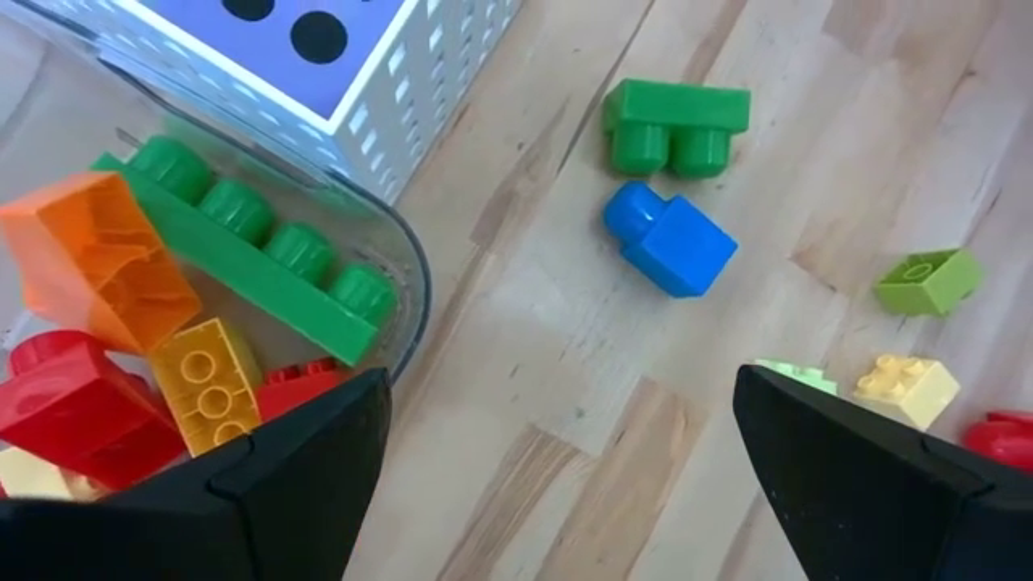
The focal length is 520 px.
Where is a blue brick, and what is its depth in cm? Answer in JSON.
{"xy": [675, 244], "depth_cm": 23.9}
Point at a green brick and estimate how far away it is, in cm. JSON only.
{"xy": [924, 289], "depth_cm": 25.7}
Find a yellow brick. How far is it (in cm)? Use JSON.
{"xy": [909, 388], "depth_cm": 25.6}
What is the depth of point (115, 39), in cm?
14.1
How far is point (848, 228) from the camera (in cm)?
28.7
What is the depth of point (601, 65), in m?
0.269
